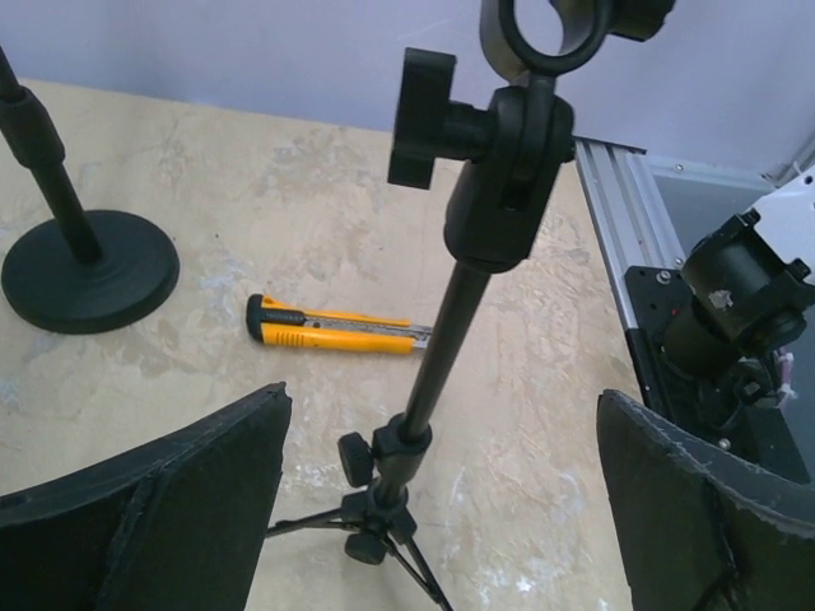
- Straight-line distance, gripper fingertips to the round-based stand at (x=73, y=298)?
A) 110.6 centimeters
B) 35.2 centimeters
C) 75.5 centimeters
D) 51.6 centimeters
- B)
